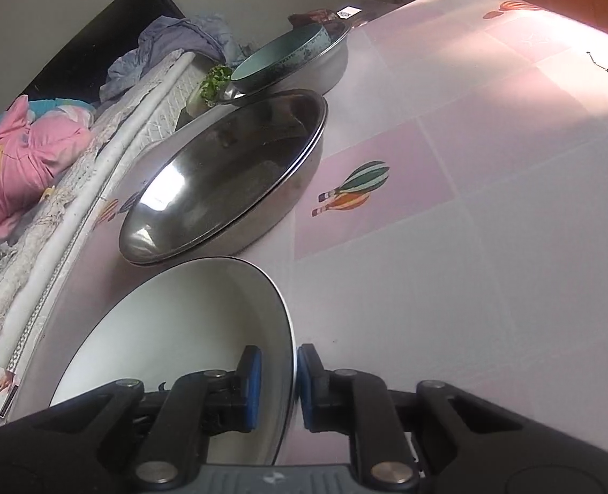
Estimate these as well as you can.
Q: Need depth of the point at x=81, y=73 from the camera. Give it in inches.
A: 67.2 inches.
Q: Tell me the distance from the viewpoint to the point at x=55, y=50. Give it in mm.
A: 1641 millimetres.
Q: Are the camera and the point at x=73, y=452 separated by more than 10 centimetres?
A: No.
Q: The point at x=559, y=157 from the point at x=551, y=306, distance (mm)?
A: 91 millimetres.
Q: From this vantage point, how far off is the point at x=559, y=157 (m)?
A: 0.178 metres.
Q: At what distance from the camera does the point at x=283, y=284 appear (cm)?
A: 22.9 centimetres.
